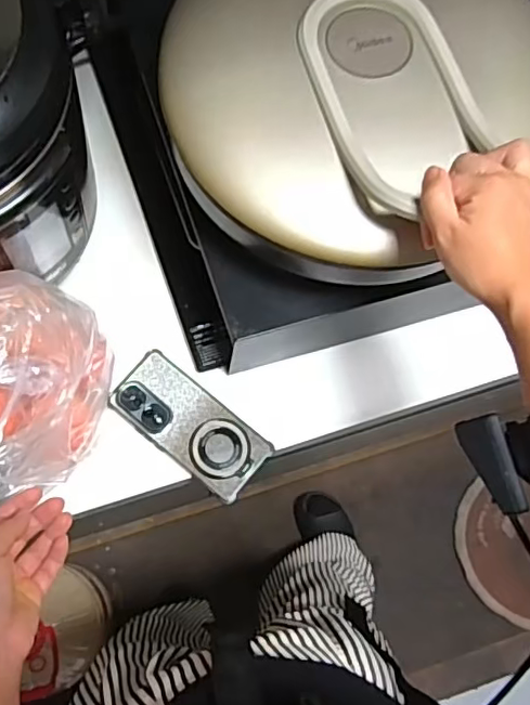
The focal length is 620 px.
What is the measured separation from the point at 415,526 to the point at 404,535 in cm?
3.1

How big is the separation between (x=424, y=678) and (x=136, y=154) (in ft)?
3.988

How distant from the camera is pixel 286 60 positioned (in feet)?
1.778

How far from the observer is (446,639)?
1322mm

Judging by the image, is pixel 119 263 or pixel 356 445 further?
pixel 356 445

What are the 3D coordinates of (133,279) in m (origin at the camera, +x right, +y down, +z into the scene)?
(-0.149, -0.073, 0.674)

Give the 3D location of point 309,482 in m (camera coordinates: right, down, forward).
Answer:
(0.089, 0.305, 1.383)

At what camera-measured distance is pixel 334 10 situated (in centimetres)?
55.0

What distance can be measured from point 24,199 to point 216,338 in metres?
0.238

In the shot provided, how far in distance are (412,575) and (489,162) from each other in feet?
3.632

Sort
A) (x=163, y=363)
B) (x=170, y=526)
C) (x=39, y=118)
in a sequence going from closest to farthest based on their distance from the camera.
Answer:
(x=39, y=118) < (x=163, y=363) < (x=170, y=526)

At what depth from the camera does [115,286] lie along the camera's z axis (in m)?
0.669

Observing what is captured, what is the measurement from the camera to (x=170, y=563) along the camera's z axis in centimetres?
127.9

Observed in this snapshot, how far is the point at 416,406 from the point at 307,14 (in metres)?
0.369

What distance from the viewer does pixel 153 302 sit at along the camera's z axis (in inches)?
26.37

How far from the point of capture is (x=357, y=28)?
0.553 metres

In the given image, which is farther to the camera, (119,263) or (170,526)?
(170,526)

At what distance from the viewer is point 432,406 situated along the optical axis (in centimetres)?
65.7

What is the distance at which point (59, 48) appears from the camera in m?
0.486

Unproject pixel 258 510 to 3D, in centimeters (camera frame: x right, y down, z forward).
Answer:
(-2.3, 35.7, 132.1)

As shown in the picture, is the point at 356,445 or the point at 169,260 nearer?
the point at 169,260

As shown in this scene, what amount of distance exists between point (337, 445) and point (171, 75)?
98.3 centimetres

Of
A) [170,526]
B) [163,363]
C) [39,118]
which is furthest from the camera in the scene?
[170,526]
